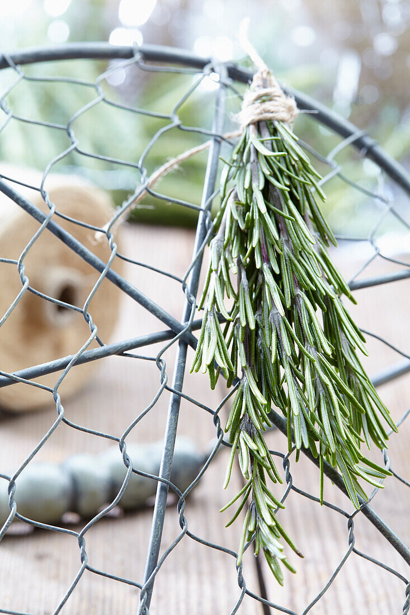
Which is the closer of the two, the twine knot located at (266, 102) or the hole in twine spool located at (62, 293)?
the twine knot
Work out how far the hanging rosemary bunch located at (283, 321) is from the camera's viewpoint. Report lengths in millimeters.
approx. 216 millimeters
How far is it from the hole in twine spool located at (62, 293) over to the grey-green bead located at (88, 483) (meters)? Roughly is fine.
approx. 0.10 meters
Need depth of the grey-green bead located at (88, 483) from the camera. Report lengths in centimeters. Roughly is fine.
approx. 30 centimeters
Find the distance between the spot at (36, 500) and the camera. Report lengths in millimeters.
approx. 293 millimeters
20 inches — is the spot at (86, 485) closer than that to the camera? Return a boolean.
true
